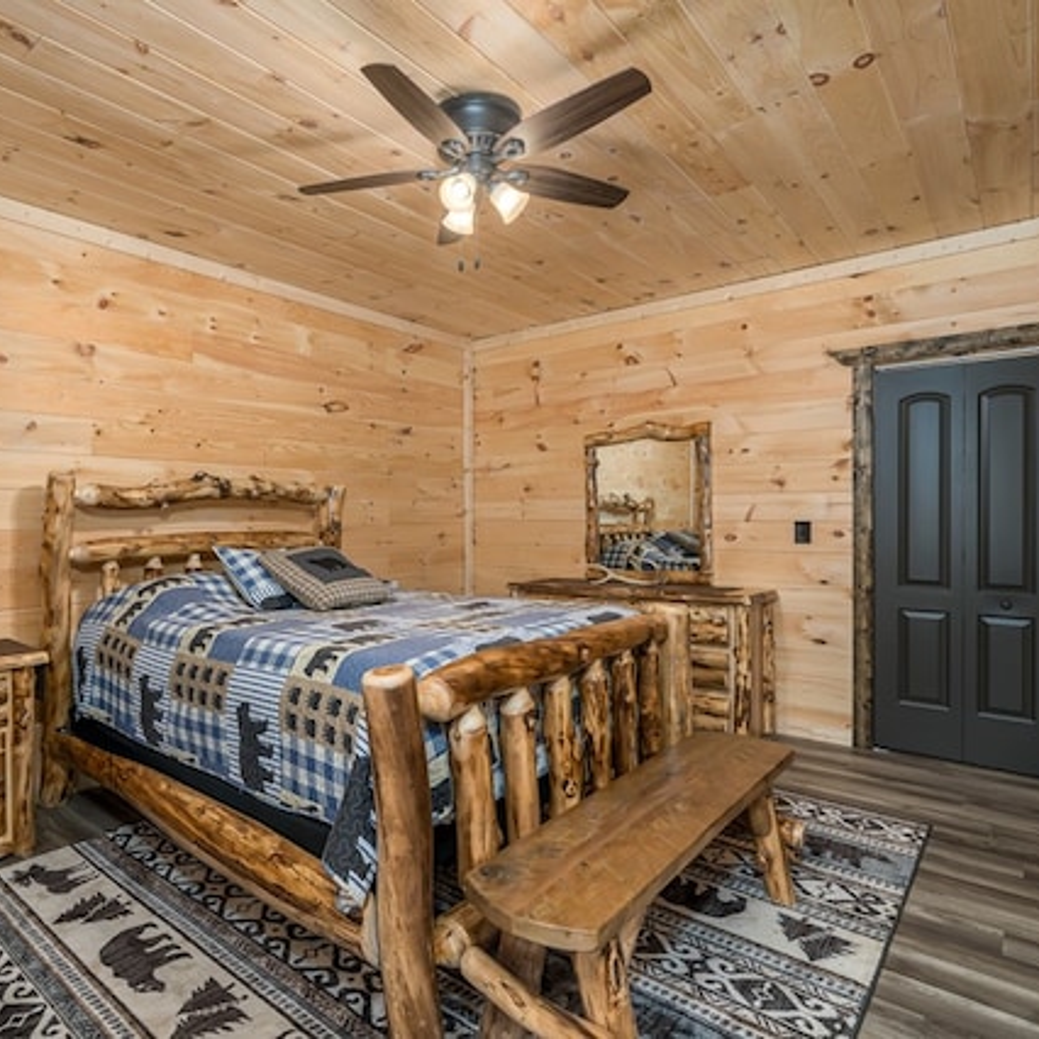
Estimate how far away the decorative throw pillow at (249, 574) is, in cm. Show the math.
Edge pixels: (214, 548), (295, 605)
Real size ≈ 43.5 cm
Size in the image = √((295 − 214)² + (605 − 548)²) = 99 px
Focal length ≈ 730 px
Depth = focal length × real size ÷ size in the image = 730 × 43.5 ÷ 99 = 320.8 cm
